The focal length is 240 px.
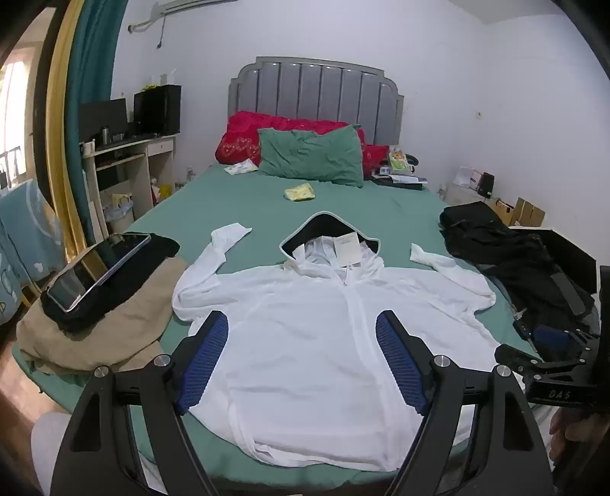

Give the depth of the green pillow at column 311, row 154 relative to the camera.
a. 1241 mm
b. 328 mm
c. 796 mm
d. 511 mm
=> a. 1241 mm
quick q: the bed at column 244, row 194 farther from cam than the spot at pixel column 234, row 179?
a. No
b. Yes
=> a. No
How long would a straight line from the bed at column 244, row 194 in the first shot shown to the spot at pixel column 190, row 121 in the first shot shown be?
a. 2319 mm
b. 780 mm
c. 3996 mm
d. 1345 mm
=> d. 1345 mm
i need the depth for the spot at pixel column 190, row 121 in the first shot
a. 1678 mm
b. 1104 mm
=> a. 1678 mm
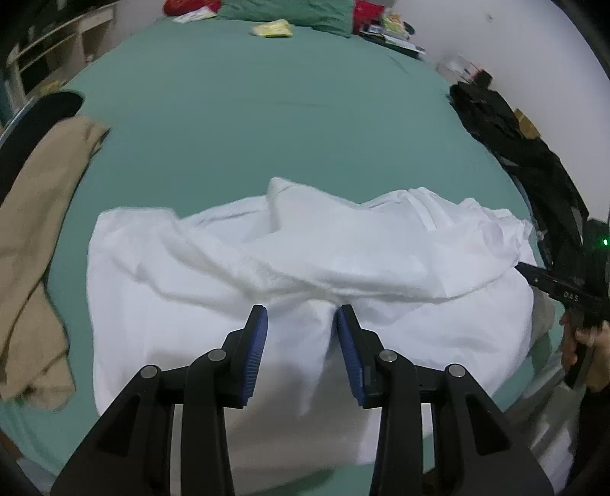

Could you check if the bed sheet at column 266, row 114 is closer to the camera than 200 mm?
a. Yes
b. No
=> b. No
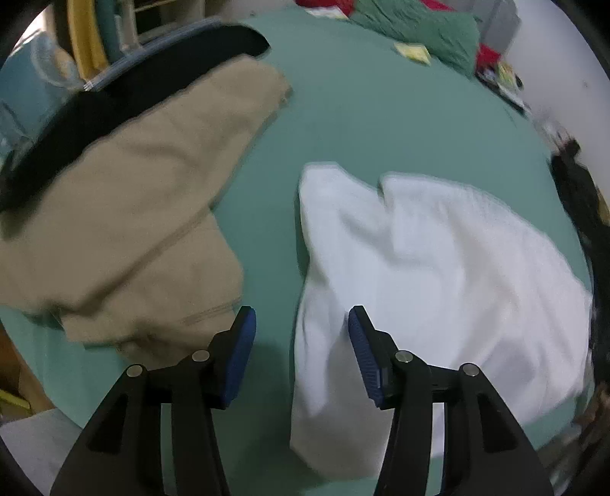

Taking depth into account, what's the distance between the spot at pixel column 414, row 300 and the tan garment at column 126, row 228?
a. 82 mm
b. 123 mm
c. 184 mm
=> c. 184 mm
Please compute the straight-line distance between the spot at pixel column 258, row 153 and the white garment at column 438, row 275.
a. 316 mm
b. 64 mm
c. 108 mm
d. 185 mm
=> d. 185 mm
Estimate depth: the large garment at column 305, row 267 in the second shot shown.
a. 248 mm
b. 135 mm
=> b. 135 mm
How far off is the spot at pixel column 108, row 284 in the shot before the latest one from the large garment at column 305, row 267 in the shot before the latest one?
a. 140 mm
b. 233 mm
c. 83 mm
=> a. 140 mm
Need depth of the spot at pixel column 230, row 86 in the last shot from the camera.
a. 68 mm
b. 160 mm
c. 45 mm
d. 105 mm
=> b. 160 mm
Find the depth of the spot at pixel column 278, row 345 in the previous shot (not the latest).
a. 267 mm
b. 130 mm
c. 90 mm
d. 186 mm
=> b. 130 mm
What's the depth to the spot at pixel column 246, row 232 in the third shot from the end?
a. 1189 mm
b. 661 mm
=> b. 661 mm
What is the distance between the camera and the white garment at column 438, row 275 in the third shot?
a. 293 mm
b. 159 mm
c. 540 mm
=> b. 159 mm
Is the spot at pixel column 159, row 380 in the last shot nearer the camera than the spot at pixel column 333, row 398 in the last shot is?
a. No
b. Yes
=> b. Yes
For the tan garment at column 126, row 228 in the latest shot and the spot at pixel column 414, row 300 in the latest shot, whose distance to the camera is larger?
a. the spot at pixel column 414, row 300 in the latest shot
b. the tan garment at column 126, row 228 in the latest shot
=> a. the spot at pixel column 414, row 300 in the latest shot
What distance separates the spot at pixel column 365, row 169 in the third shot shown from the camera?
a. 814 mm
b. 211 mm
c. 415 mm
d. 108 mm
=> b. 211 mm
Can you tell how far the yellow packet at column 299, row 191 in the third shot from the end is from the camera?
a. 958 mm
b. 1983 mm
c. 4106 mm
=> a. 958 mm
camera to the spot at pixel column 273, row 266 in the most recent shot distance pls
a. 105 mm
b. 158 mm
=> b. 158 mm
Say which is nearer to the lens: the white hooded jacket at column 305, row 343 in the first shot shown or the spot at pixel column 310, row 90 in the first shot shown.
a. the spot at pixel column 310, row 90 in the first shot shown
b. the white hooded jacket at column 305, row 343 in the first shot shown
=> b. the white hooded jacket at column 305, row 343 in the first shot shown
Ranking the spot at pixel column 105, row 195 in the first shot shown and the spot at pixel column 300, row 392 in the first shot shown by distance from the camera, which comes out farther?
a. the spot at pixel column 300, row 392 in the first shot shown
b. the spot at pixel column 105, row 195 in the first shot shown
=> b. the spot at pixel column 105, row 195 in the first shot shown
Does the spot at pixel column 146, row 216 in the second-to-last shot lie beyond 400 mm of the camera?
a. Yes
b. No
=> b. No
